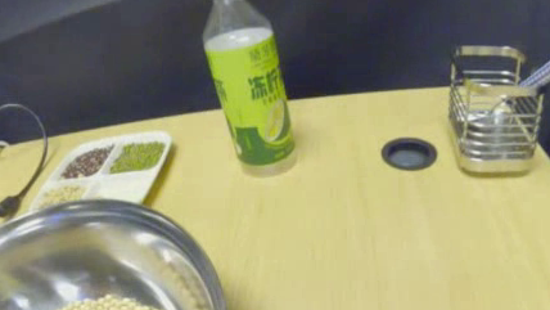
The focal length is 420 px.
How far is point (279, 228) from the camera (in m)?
0.358
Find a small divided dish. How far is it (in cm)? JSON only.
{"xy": [113, 166], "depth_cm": 48.1}
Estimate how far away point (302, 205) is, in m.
0.376
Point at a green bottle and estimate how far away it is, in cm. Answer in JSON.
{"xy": [239, 37], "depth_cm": 33.1}
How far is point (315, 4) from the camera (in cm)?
57.0
